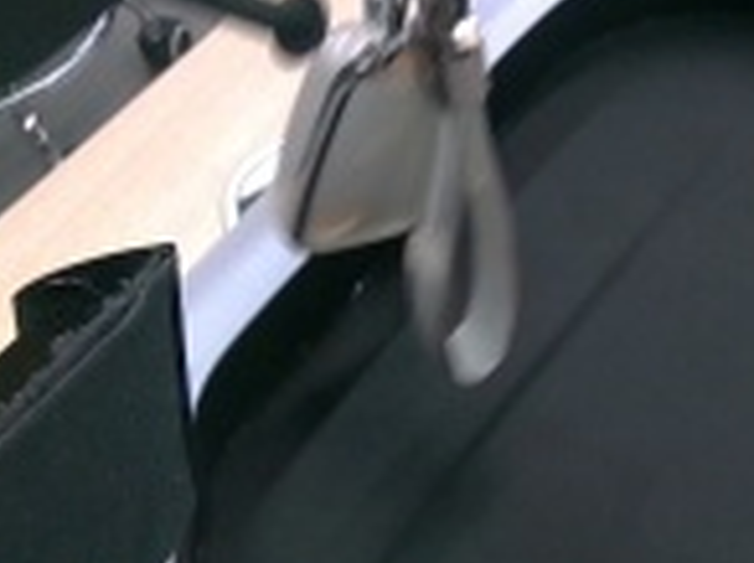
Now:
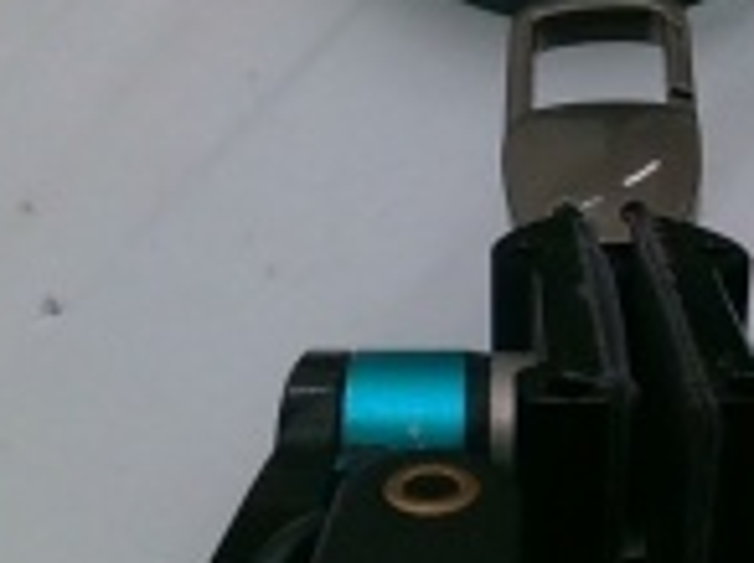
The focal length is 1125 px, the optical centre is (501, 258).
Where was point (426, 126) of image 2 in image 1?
out of view
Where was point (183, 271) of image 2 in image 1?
out of view
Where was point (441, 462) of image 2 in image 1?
on the gripper
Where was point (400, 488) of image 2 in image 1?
on the gripper
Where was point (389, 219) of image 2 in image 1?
out of view
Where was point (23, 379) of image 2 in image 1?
out of view
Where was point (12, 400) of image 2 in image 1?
out of view
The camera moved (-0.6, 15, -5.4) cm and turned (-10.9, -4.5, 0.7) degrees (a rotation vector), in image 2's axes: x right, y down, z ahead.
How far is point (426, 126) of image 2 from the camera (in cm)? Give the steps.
Match in image 1: out of view, so can't triangulate
Estimated depth ≈ 30.6 cm
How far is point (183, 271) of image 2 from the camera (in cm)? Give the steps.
Match in image 1: out of view, so can't triangulate
Estimated depth ≈ 29.3 cm
